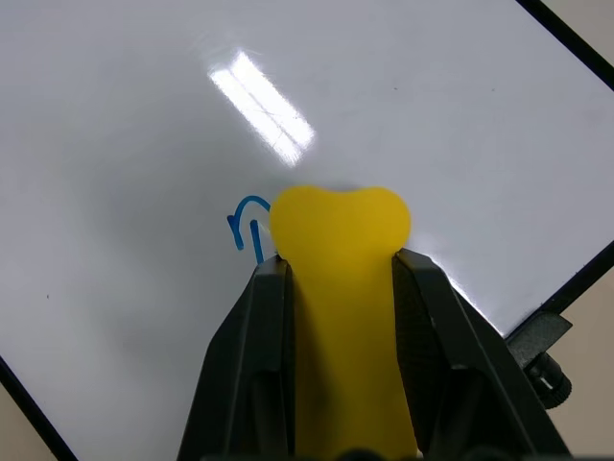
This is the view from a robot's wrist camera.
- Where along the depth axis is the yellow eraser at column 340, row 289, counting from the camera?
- 9.1 cm
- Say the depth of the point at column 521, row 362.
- 10.1 cm
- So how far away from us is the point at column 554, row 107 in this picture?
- 11.2 cm
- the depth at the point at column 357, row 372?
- 8.8 cm
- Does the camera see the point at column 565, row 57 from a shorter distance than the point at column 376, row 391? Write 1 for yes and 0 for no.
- 0
